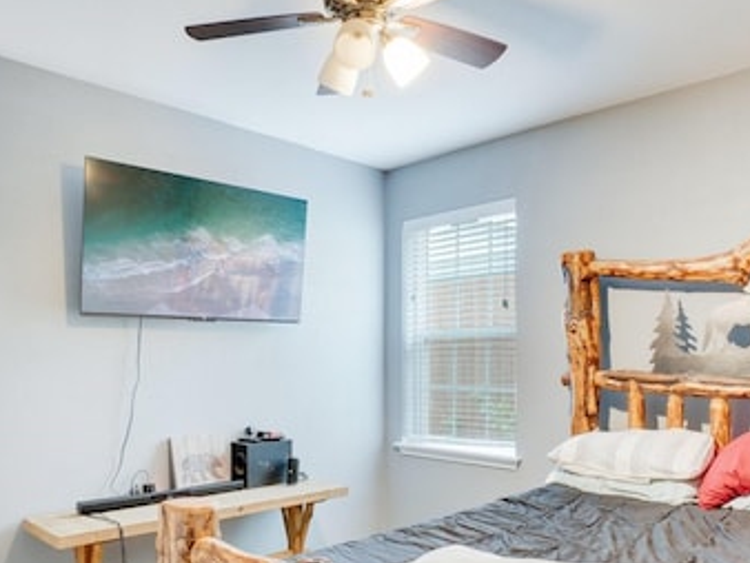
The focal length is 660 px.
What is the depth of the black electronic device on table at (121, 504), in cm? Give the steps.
Endpoints: (75, 509), (166, 494)
Physical size ≈ 38.9 cm
Apparent size = √((166 - 75)² + (509 - 494)²) = 92 px
Depth = focal length · physical size / apparent size = 660 · 38.9 / 92 = 279.1 cm
